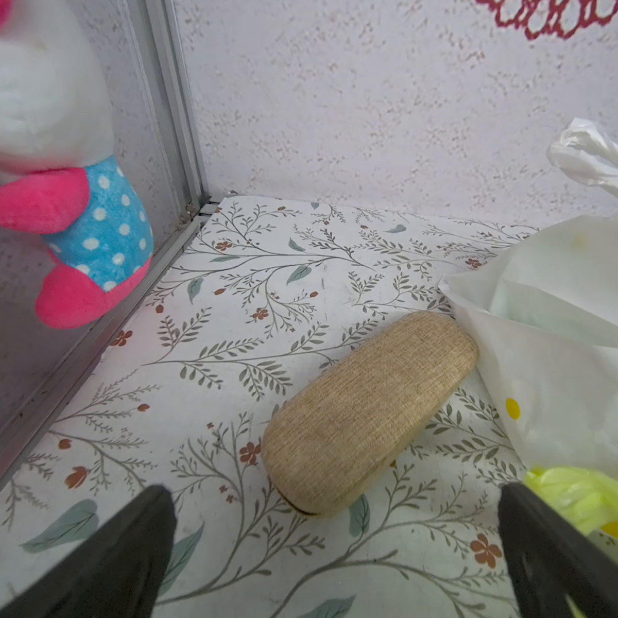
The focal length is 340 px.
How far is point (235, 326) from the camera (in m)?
0.267
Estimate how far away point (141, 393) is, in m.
0.225
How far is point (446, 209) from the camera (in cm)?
40.7
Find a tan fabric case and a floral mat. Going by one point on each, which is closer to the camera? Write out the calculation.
Tan fabric case: at (368, 411), depth ≈ 18.2 cm
Floral mat: at (249, 322), depth ≈ 27.1 cm
Depths: 18.2 < 27.1
Closer to the camera: tan fabric case
